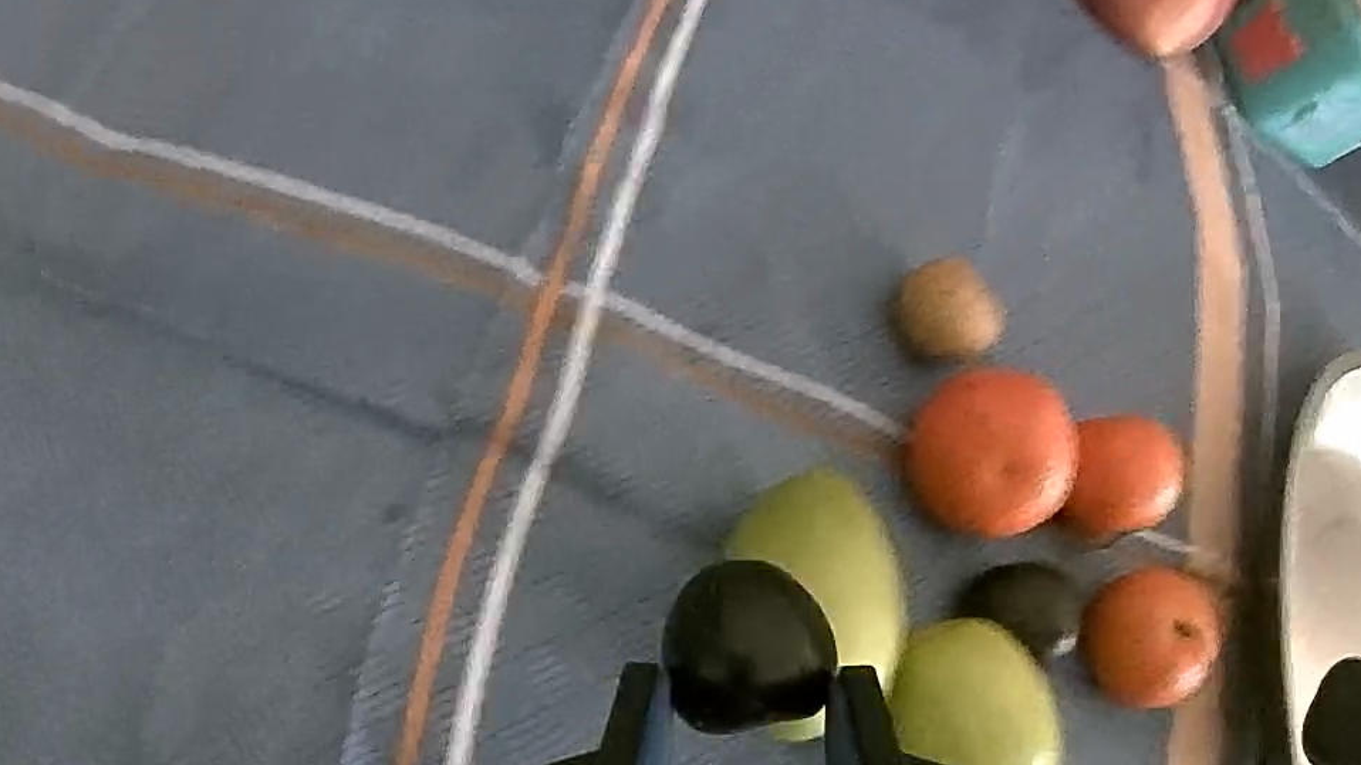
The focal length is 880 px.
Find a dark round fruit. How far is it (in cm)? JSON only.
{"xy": [743, 635], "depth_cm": 12.3}
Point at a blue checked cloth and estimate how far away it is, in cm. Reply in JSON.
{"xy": [155, 254], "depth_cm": 15.4}
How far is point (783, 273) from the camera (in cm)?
21.2
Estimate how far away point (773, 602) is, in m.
0.13
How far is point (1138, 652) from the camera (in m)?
0.20
